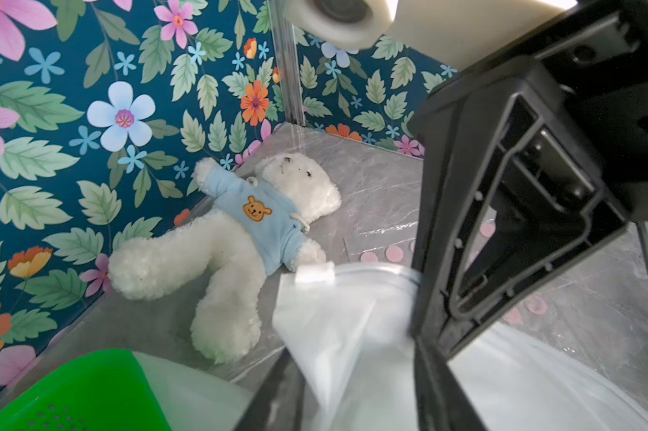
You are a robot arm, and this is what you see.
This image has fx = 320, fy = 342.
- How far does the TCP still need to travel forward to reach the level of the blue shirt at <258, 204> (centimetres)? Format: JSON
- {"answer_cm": 31.7}
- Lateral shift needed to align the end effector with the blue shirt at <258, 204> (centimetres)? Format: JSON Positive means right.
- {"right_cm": -14.8}
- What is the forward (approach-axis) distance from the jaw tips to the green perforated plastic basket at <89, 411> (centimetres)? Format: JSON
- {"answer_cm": 11.1}
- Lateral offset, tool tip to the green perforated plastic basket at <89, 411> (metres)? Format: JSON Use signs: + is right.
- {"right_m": -0.258}
